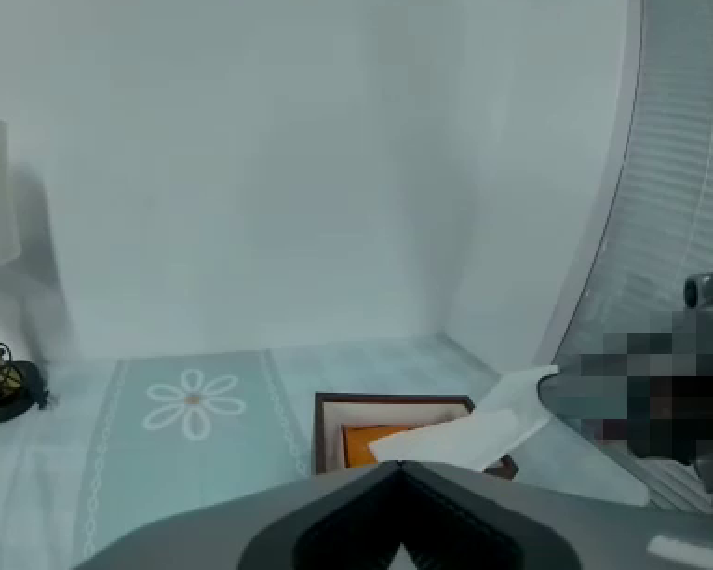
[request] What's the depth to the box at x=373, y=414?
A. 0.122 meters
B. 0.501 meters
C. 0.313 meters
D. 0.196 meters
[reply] C
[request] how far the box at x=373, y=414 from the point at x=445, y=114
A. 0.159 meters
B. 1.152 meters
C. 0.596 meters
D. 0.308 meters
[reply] C
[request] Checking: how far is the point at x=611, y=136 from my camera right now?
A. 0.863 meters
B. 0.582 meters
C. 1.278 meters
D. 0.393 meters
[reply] D
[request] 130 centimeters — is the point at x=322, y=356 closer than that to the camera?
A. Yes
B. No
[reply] A
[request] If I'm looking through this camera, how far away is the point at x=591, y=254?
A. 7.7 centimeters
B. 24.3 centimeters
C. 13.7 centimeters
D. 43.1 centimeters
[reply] D
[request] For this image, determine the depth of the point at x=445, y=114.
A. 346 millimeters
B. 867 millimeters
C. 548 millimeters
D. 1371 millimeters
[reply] C
